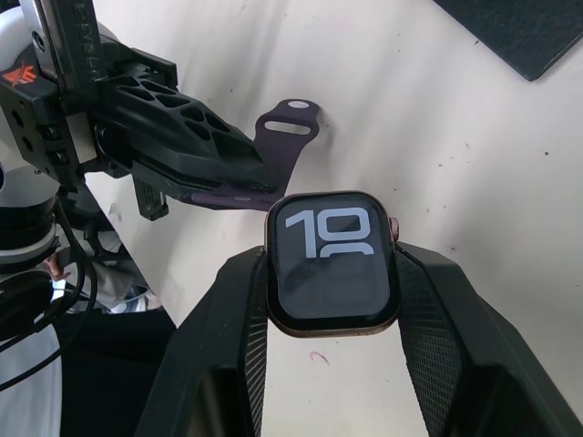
1. Estimate, in the real 3D scene, the distance from pixel (438, 262) to the dark purple strap @ (284, 137). Report lengths in inches. Number only.
3.6
2. Depth reading at the dark purple strap @ (284, 137)? Report lengths in inches. Number only.
6.0
3. If you stretched a string from pixel (407, 257) straight to pixel (272, 56), how long would it be? Report lengths in inches. Number only.
6.7
4. Can you tell if pixel (491, 225) is closer to the camera than pixel (438, 262)? Answer yes or no.
No.
